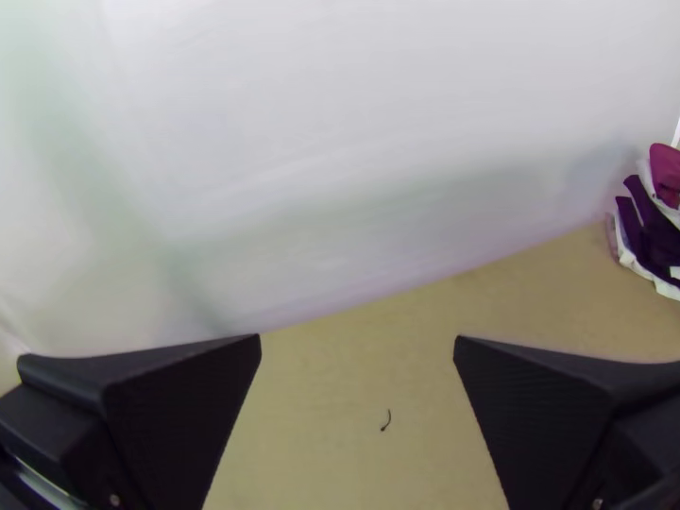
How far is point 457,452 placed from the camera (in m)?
0.343

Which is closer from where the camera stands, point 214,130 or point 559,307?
point 214,130

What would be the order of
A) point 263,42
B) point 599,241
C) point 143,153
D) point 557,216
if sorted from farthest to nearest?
point 557,216 → point 599,241 → point 143,153 → point 263,42

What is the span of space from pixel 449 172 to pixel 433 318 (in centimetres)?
23.5

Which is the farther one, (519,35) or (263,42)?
(519,35)

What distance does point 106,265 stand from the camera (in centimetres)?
42.4

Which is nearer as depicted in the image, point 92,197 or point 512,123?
point 92,197

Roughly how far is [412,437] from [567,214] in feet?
2.048

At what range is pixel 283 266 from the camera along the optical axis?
0.544 metres

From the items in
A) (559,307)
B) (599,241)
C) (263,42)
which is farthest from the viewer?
(599,241)

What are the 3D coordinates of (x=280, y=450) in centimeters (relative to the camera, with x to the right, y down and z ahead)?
(-8.4, 26.7, 38.4)

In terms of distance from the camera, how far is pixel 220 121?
34.7cm

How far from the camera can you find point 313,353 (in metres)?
0.478

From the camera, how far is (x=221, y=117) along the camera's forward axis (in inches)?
13.50

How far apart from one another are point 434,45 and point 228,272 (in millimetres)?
460

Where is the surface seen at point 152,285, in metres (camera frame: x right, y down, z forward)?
(-0.319, 0.050, 0.487)

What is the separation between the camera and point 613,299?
16.66 inches

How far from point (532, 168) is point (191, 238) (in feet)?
1.991

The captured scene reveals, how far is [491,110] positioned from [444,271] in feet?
1.087

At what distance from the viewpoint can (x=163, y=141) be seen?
33.7 centimetres

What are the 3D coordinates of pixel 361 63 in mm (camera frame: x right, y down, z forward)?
(23, -230, 343)

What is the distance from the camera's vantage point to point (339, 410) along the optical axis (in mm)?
412

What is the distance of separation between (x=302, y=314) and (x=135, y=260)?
0.333 meters
